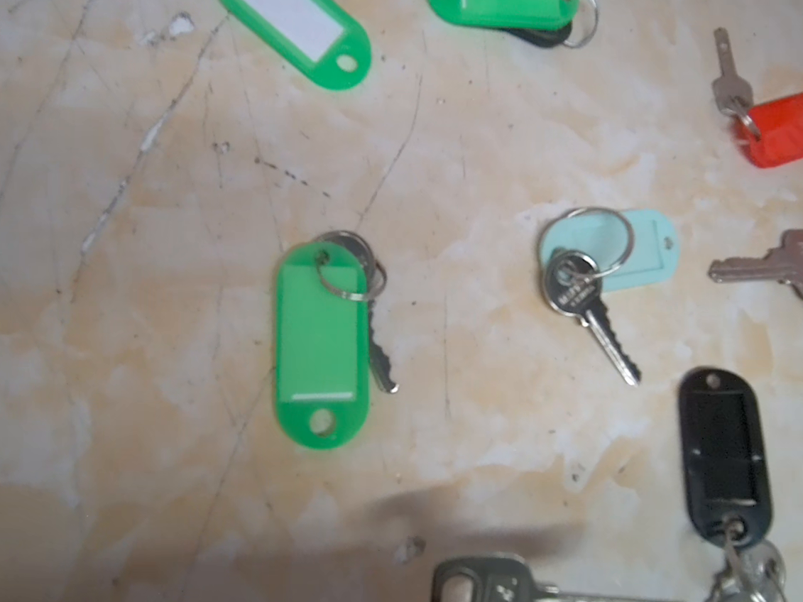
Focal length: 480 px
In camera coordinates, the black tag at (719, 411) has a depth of 5.6 in.
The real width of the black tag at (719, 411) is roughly 0.9 in.
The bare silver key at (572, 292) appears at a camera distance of 5.5 in.
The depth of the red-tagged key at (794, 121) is 6.8 in.
